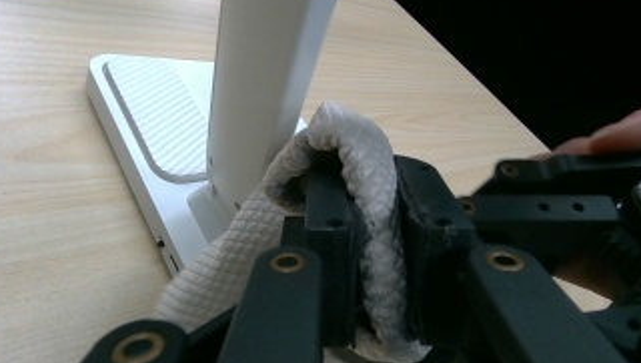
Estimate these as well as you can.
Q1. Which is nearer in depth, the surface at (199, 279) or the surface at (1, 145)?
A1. The surface at (199, 279).

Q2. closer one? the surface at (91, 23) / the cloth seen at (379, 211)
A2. The cloth seen at (379, 211).

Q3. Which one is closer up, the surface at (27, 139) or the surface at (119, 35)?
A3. The surface at (27, 139).

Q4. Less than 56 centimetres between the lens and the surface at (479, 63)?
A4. No.

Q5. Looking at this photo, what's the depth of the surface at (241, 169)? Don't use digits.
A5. Fourteen centimetres.

